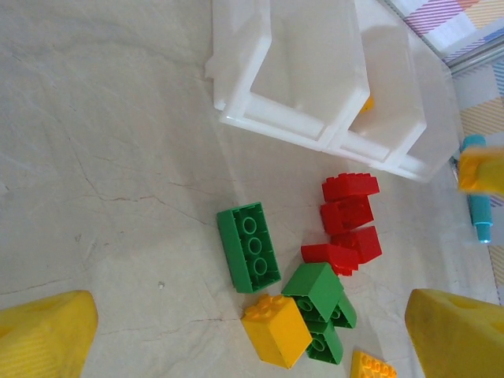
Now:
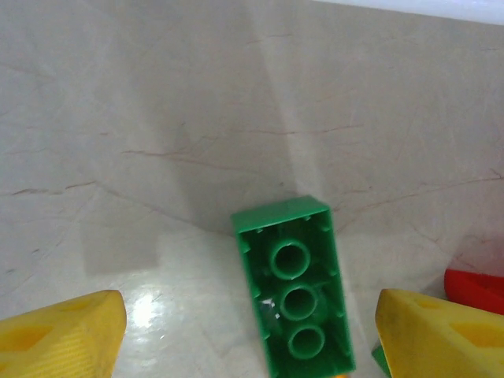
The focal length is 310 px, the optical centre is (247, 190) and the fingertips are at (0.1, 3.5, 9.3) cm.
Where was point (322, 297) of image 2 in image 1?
[263, 242]
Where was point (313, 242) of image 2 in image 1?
[255, 217]
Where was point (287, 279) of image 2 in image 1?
[249, 234]
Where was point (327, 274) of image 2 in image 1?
[263, 231]
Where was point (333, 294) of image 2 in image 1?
[266, 240]
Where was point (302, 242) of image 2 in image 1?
[252, 218]
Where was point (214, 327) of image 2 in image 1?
[209, 280]
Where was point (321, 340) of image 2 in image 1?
[265, 265]
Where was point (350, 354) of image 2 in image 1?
[277, 271]
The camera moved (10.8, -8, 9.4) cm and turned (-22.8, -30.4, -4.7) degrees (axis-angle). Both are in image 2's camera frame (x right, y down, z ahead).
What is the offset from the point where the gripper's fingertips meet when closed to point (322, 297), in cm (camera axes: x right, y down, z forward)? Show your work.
In image 1: (263, 242)
Lens distortion: small
Corrected for the turn = (263, 242) rotated by (22.8, 30.4, 4.7) degrees = (455, 121)
Disparity in y = 121 - 297 = -176 px
Pixels from centre = 121 - 190 = -69 px
Depth = (focal length * move down - pixels from centre * move ahead) / disparity = (310 * (-8) - (-69) * 9.4) / (-176) = (-2480 - (-648.6)) / (-176) = -1831.4 / (-176) = 10.4 cm
Right of the camera = (x - centre x) * depth / focal length = (322 - 247) * 10.4 / 310 = 2.5 cm
Down from the camera = (y - centre y) * depth / focal length = (297 - 190) * 10.4 / 310 = 3.6 cm
Offset = (right, down, depth) - fingertips = (2.5, 3.6, 10.4) - (0.1, 3.5, 9.3) = (2.4, 0.1, 1.1) cm
Would closing now pinch that exact spot? maybe
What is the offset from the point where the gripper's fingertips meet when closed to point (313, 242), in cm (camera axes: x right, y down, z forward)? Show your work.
In image 1: (255, 217)
Lens distortion: small
Corrected for the turn = (255, 217) rotated by (22.8, 30.4, 4.7) degrees = (451, 89)
Disparity in y = 89 - 242 = -153 px
Pixels from centre = 89 - 190 = -101 px
Depth = (focal length * move down - pixels from centre * move ahead) / disparity = (310 * (-8) - (-101) * 9.4) / (-153) = (-2480 - (-949.4)) / (-153) = -1530.6 / (-153) = 10.0 cm
Right of the camera = (x - centre x) * depth / focal length = (313 - 247) * 10.0 / 310 = 2.1 cm
Down from the camera = (y - centre y) * depth / focal length = (242 - 190) * 10.0 / 310 = 1.7 cm
Offset = (right, down, depth) - fingertips = (2.1, 1.7, 10.0) - (0.1, 3.5, 9.3) = (2.0, -1.8, 0.7) cm
Would closing now pinch that exact spot? maybe
